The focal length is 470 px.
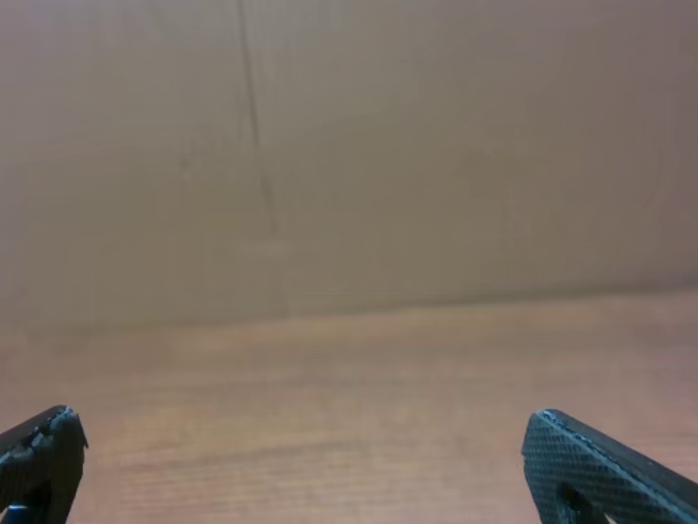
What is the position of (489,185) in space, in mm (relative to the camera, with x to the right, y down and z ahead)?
(165, -91, 580)

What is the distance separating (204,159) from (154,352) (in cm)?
25.8

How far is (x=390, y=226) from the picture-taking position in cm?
60.2

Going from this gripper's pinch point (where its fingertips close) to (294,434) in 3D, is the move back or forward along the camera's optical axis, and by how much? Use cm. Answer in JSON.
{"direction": "forward", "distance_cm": 32.9}

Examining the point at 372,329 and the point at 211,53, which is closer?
the point at 211,53

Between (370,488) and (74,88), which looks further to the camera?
(74,88)

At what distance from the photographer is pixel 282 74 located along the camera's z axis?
53.1cm

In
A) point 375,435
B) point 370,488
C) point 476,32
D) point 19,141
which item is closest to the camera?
point 370,488

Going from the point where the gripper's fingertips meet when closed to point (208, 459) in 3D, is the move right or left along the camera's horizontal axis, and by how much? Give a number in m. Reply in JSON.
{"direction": "left", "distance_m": 0.113}

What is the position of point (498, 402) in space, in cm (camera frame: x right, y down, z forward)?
(13.4, 12.8, 44.4)

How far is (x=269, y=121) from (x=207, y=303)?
26.8 centimetres

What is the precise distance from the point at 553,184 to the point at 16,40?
657 millimetres

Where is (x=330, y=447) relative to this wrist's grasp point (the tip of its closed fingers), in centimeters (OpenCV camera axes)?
(-0.7, 12.4, 30.9)

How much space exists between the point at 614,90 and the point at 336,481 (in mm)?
493

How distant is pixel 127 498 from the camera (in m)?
0.36

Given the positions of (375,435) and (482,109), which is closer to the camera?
(375,435)

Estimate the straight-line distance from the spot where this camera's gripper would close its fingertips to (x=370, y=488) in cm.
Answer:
29.9

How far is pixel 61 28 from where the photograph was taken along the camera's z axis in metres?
0.51

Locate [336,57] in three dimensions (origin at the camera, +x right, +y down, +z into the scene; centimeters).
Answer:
(-1.5, -22.7, 52.3)

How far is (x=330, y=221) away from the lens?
601 millimetres

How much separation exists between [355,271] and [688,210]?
39.6 cm

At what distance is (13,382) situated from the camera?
0.56 meters

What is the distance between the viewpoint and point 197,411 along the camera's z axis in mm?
469

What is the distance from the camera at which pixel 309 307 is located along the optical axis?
2.132ft

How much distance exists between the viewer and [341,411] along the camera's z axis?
451mm

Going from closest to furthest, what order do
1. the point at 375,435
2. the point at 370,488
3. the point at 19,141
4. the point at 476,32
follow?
the point at 370,488, the point at 375,435, the point at 476,32, the point at 19,141

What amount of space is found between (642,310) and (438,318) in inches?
9.04
